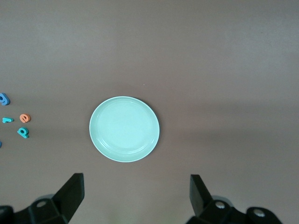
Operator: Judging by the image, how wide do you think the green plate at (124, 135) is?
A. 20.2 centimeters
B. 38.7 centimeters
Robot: A
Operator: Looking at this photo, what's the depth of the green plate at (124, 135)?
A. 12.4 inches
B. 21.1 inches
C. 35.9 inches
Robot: B
